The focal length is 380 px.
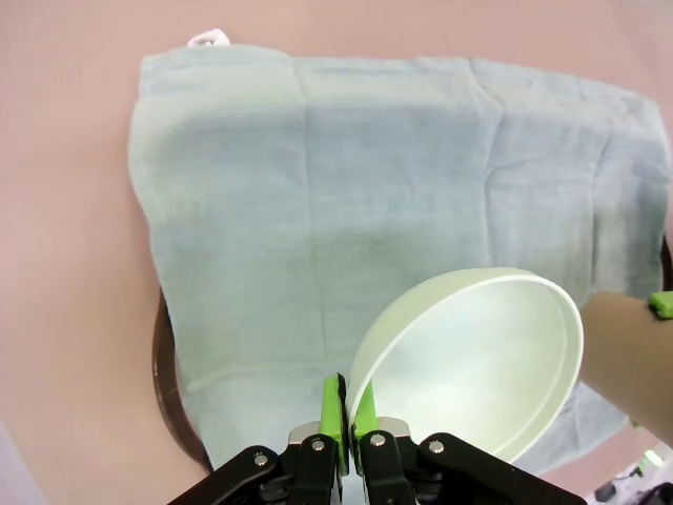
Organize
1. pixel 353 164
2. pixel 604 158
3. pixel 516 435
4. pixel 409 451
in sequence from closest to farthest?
1. pixel 409 451
2. pixel 516 435
3. pixel 353 164
4. pixel 604 158

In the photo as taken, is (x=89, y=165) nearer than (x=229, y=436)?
Yes

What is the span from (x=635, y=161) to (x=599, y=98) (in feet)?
0.211

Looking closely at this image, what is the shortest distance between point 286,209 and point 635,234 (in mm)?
306

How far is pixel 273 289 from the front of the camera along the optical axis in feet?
0.686

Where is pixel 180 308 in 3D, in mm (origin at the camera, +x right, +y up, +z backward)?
(-81, -26, -196)

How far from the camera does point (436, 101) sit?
20.2cm

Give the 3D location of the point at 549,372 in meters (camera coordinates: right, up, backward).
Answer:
(0.107, -0.055, -0.159)

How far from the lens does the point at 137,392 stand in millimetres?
199

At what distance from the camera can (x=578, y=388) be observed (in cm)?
29.2

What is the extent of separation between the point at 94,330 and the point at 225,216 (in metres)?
0.102

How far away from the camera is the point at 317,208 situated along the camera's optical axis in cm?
20.5

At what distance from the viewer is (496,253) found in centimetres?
23.9

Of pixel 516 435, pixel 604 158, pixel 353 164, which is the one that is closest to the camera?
pixel 516 435

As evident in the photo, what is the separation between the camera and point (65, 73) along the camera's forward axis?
0.154 m

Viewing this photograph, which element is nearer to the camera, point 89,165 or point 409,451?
point 409,451

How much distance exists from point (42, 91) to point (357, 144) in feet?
0.596

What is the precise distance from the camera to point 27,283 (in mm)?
170

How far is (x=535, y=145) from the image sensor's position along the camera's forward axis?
0.745 feet

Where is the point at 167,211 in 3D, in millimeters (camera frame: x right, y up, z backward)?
(-83, 25, -182)

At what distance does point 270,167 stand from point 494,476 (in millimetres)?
168

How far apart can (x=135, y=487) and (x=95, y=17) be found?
0.298 m
